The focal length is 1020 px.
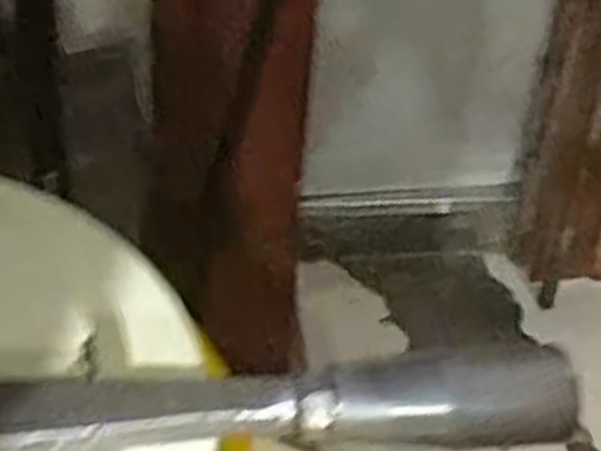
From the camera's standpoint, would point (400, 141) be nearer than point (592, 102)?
No

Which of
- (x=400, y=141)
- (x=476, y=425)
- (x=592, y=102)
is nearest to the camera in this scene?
(x=476, y=425)

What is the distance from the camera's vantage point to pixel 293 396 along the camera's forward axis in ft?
1.158

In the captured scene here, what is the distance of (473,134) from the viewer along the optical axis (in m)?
1.955

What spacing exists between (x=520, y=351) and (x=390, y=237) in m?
1.568

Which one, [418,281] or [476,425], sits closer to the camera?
[476,425]

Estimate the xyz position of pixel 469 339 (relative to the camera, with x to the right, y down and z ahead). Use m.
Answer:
(0.317, 0.214, 1.893)

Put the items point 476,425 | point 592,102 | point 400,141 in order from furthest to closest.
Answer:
point 400,141 > point 592,102 > point 476,425

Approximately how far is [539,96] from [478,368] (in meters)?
1.576

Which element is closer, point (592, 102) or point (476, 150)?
point (592, 102)

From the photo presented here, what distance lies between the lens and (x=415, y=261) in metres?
1.937

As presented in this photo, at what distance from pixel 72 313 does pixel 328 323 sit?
1431mm

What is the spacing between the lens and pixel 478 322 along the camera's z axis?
1920mm

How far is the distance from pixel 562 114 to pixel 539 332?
411mm

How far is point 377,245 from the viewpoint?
1.921 m

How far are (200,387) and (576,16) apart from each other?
59.83 inches

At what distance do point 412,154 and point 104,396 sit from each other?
64.04 inches

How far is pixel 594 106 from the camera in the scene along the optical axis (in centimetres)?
172.3

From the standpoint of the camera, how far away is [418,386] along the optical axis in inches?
14.14

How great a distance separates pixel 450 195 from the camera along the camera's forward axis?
1979 millimetres

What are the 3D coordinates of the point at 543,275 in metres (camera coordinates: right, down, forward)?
(0.477, 0.099, 1.966)

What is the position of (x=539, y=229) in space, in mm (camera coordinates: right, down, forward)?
(473, 8, 1984)

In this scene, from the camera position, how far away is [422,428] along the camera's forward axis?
0.357 m
